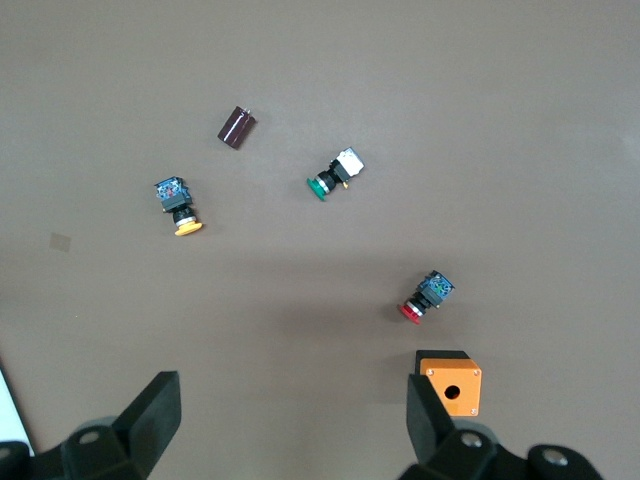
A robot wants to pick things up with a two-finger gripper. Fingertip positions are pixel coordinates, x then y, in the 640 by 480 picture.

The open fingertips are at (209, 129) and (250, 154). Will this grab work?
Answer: Yes

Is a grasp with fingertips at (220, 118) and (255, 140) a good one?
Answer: Yes

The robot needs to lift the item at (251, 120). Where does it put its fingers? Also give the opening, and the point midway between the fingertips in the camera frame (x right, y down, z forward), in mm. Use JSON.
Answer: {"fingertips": [[223, 118], [253, 139]], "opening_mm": 51, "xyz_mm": [-119, -158, 545]}

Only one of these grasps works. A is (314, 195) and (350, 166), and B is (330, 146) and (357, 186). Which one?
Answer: B

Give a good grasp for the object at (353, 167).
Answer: [[323, 159], [351, 192]]

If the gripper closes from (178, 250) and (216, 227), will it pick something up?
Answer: No

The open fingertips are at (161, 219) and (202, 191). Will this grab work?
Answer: Yes

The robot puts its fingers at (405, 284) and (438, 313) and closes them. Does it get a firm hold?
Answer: Yes

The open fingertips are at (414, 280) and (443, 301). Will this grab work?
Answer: Yes

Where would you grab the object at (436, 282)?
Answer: [[409, 283], [442, 307]]

